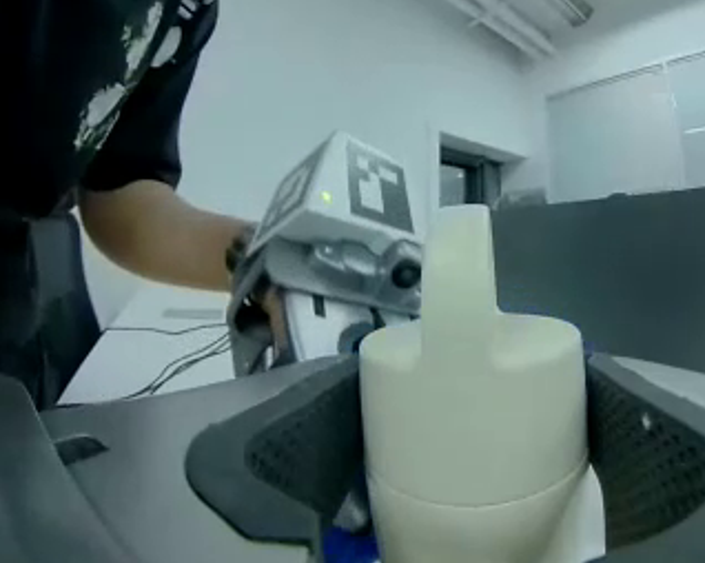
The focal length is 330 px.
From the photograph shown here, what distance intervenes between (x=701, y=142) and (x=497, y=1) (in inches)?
68.15

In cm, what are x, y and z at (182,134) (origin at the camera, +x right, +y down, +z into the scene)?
(-80.4, -61.2, 144.8)

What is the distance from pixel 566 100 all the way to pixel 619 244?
2557 millimetres

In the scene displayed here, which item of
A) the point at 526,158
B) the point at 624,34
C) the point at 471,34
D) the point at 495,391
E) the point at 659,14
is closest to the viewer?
the point at 495,391

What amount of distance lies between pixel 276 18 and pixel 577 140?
88.70 inches

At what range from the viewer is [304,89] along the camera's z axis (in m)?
1.649

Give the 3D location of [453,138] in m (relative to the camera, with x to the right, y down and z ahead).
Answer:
(0.672, -0.994, 2.124)

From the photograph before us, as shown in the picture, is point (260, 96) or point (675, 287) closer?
point (675, 287)

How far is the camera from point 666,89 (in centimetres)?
129.1

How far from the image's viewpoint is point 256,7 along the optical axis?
146.2cm

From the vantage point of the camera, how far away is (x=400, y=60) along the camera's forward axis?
1.845 m

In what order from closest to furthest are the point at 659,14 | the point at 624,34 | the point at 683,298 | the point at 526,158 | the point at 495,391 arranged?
the point at 495,391 → the point at 683,298 → the point at 659,14 → the point at 624,34 → the point at 526,158

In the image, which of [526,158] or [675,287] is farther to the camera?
[526,158]

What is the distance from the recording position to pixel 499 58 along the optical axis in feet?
7.244

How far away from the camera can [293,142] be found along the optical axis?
1.672 m

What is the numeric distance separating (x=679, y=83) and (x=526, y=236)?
227.9 cm

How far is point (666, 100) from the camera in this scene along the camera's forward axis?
51.75 inches

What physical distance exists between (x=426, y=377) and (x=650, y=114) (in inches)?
101.93

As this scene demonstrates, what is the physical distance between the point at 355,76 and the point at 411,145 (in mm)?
543

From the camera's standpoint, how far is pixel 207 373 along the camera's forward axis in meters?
1.574

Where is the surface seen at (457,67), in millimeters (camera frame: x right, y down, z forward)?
(696, -1559, 2038)

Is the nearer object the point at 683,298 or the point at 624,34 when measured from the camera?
the point at 683,298

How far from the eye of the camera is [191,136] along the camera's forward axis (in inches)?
57.91
